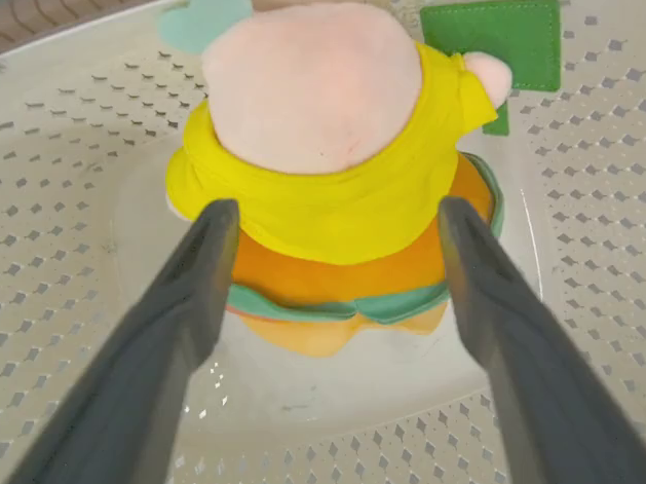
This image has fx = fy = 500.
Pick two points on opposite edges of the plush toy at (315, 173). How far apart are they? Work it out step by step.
True span ≈ 15.0 cm
Endpoints: (170, 162), (497, 187)
Span in the image = √((497 - 170)² + (187 - 162)²) = 328 px
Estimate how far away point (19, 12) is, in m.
0.14
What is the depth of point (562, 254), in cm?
27.2
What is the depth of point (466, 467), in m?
0.25
